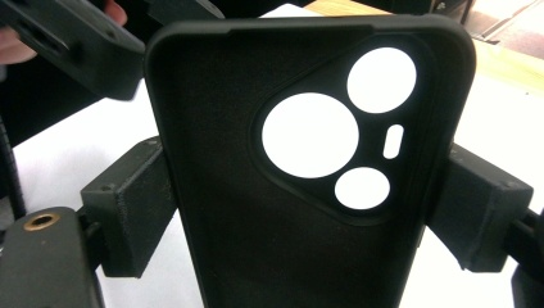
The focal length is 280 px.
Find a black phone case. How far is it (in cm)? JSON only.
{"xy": [291, 250], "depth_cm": 8.8}
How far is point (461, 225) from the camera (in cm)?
6.8
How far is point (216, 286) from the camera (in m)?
0.100
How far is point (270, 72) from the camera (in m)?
0.064
